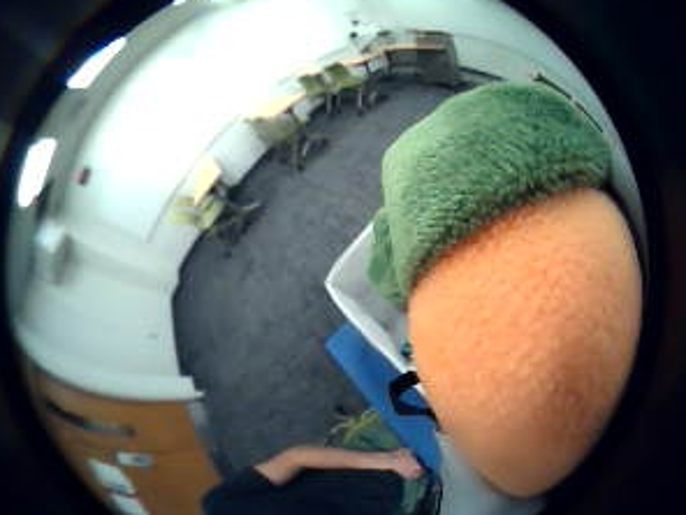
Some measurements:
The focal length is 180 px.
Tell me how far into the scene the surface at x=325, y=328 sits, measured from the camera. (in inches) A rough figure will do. 46 in
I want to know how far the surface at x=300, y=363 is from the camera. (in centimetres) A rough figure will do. 112 cm
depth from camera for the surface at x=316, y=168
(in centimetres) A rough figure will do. 183 cm
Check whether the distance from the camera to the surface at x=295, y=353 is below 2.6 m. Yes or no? Yes
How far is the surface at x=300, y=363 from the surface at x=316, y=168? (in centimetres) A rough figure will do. 187 cm
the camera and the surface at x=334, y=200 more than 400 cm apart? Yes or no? No
